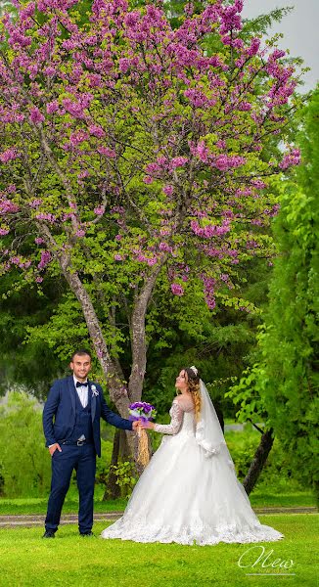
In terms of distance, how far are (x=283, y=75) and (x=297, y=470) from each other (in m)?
13.2

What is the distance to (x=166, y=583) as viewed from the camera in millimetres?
9141

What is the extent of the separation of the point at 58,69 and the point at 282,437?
15139 millimetres

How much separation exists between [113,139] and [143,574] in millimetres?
12775

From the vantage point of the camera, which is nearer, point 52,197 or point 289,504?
point 52,197

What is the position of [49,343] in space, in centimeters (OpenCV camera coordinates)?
(-254, 116, 2320)

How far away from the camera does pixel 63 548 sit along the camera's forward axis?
1136 cm

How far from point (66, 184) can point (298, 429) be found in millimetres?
14021

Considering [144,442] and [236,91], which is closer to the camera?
[144,442]

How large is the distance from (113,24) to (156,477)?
1383 centimetres

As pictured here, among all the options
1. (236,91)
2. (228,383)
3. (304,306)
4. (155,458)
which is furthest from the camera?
(228,383)

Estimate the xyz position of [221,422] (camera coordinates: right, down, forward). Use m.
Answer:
(1.68, 3.48, 27.20)

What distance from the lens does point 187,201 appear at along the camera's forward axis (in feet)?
67.1

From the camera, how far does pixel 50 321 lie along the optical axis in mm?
25594

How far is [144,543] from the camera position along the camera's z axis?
12.0 m

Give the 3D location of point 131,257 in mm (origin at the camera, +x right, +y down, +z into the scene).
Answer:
(-581, -743, 20922)

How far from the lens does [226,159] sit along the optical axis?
1966cm

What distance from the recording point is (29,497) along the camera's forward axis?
34031mm

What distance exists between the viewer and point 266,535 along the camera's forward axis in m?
12.4

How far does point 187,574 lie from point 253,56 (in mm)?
13835

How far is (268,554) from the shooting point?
10.8 m

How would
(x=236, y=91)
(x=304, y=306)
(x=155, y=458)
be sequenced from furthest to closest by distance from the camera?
(x=236, y=91) > (x=155, y=458) > (x=304, y=306)
